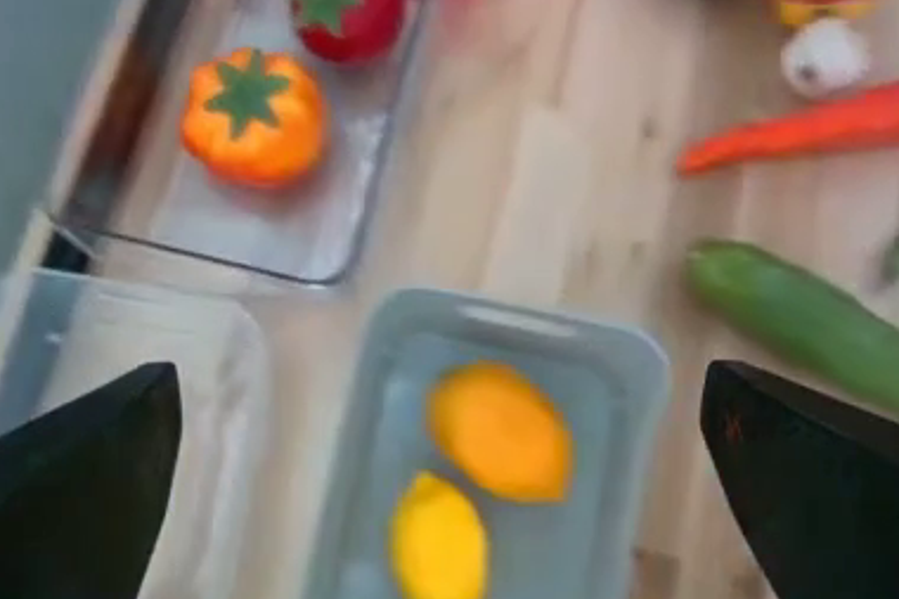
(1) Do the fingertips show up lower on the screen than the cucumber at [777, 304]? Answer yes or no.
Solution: Yes.
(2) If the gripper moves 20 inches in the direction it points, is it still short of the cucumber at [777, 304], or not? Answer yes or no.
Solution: no
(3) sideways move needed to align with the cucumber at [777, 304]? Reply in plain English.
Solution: 7.6 inches to the right or so.
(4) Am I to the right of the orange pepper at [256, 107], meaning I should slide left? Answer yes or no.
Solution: yes
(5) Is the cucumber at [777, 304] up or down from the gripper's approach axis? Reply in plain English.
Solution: It's down in the gripper's frame.
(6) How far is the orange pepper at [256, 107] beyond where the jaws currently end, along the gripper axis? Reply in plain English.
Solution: Roughly 12.3 inches ahead of the tips.
